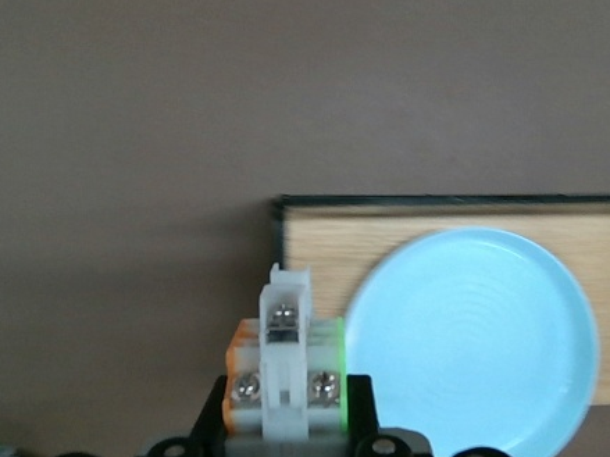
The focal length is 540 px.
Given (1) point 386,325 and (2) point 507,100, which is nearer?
(1) point 386,325

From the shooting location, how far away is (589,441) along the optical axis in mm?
573

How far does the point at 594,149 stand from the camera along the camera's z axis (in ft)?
1.79

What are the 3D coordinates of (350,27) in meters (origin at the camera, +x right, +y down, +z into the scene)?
(0.045, -0.199, 0.521)

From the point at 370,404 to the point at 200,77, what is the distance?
1.436 ft

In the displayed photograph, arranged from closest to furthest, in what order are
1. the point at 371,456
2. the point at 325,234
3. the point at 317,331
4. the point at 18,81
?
the point at 371,456
the point at 317,331
the point at 325,234
the point at 18,81

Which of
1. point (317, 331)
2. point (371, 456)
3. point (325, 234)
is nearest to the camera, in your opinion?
point (371, 456)

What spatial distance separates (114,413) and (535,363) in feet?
1.29

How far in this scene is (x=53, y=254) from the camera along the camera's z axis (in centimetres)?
52.4

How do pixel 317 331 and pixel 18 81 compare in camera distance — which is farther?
pixel 18 81

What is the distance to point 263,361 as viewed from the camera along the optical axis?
0.425 ft

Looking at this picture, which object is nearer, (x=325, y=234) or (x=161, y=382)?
(x=325, y=234)

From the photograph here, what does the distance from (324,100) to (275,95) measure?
0.157 feet

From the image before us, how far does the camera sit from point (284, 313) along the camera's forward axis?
137 mm

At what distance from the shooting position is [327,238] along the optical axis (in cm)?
37.7

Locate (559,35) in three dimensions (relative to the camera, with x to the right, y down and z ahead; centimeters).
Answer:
(26.2, -19.9, 53.3)

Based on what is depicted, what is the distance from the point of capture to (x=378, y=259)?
38.0 cm

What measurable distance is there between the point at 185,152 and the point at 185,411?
25.6 centimetres

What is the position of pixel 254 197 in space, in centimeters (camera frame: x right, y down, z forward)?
(-4.8, -3.0, 53.0)

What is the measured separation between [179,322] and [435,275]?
27.2 cm

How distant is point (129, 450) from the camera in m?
0.55

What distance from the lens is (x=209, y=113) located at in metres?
0.52

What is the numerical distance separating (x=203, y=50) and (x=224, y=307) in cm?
25.1
